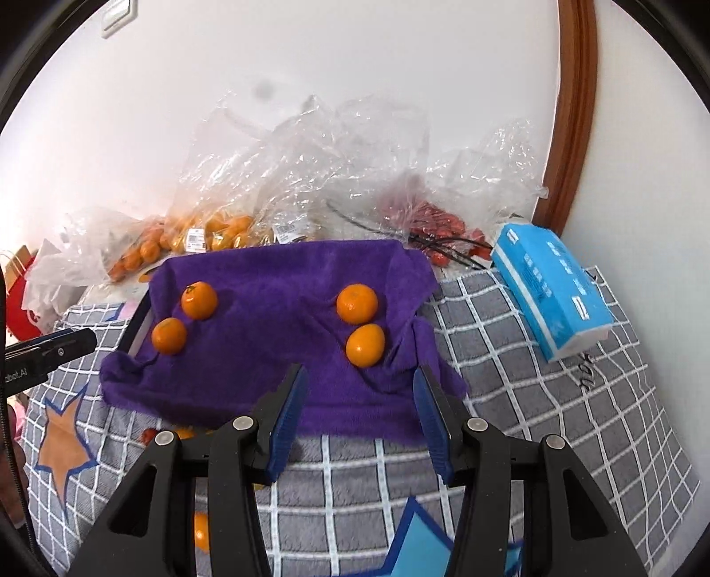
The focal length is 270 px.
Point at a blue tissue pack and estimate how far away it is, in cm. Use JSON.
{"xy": [560, 301], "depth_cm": 20.5}
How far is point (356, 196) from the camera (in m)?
0.30
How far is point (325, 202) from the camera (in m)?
0.31
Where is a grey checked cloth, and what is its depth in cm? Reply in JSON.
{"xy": [331, 513], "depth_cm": 15.4}
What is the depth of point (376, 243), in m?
0.31
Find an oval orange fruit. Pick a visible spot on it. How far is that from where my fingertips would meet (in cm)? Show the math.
Where the fingertips would meet: at (362, 377), depth ≈ 12.9 cm
Oval orange fruit: at (356, 305), depth ≈ 25.6 cm
Forward = object depth − fingertip depth = 25.6 − 12.9 = 12.7 cm
Right of the fingertips ≈ -0.5 cm
Down from the fingertips ≈ -3.4 cm
Distance = √(forward² + right² + down²) = √(12.7² + (-0.5)² + (-3.4)²) = 13.2 cm
